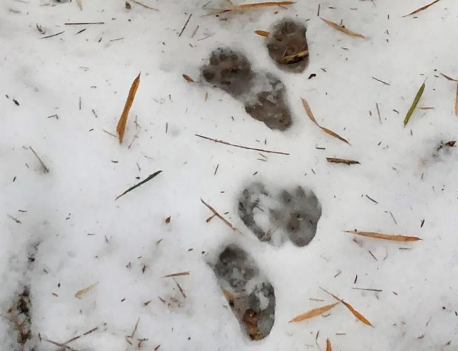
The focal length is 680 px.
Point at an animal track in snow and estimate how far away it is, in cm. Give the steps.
Pixel: (246, 291)
Opposite edges: (227, 246), (267, 335)
Size in the image = sqrt((267 - 227)^2 + (335 - 246)^2) = 98 px
Real size ≈ 11.2 cm
Distance = focal length * real size / size in the image = 680 * 11.2 / 98 = 77.7 cm
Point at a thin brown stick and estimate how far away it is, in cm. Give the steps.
Pixel: (241, 146)
Opposite edges: (196, 136), (287, 155)
Size in the image = sqrt((287 - 196)^2 + (155 - 136)^2) = 93 px
Real size ≈ 11.3 cm
Distance = focal length * real size / size in the image = 680 * 11.3 / 93 = 82.6 cm
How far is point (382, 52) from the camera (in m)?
0.859
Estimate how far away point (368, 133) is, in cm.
83.7
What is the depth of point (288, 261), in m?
0.796
